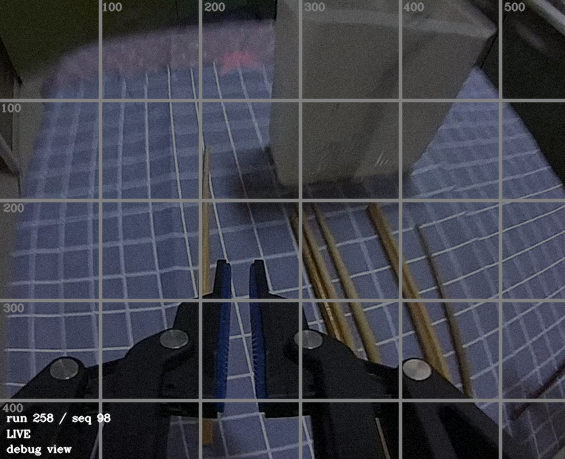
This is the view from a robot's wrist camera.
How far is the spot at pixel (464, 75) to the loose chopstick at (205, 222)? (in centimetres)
approx. 22.5 centimetres
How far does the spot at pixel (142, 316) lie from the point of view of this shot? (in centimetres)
approx. 22.7 centimetres
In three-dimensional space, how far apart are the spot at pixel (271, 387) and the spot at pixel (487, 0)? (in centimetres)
approx. 94.6 centimetres
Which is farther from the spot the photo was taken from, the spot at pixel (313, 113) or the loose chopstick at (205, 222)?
the loose chopstick at (205, 222)
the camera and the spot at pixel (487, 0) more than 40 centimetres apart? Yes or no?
yes
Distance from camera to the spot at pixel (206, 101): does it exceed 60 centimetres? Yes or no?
no
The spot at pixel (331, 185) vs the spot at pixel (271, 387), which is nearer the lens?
the spot at pixel (271, 387)
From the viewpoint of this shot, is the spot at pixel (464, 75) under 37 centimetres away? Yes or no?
yes
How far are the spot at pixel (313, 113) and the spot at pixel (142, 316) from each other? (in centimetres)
approx. 18.1 centimetres
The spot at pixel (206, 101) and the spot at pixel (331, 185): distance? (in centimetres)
approx. 15.5 centimetres
